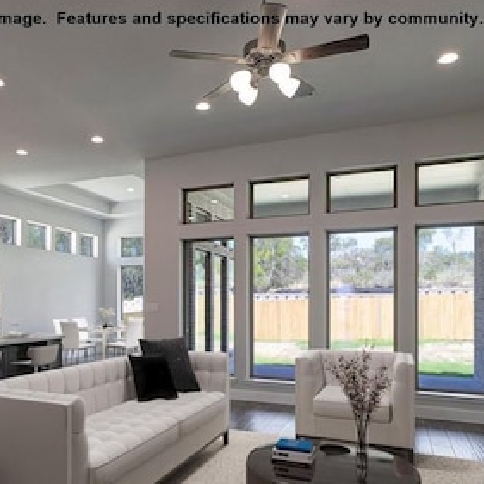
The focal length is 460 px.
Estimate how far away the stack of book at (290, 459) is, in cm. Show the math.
Opposite edges: (271, 459), (314, 459)
Real span ~ 25.2 cm
Apparent span = 314 - 271 = 43 px
Distance from the camera = focal length * real span / apparent span = 460 * 25.2 / 43 = 269.6 cm
